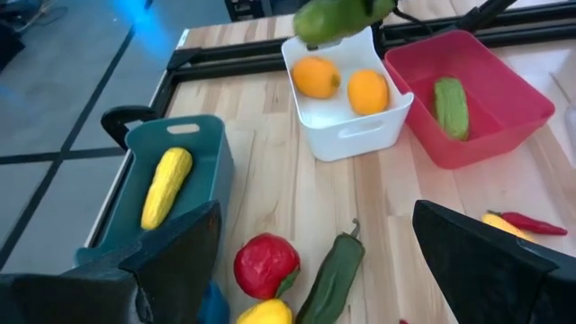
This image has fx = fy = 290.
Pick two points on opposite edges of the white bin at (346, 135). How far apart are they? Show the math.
Actual size: about 15.1 cm
Opposite edges: (295, 103), (391, 79)
Apparent size = sqrt((391 - 295)^2 + (103 - 79)^2) = 99 px
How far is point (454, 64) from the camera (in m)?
0.447
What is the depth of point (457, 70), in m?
0.446
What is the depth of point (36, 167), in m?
1.768
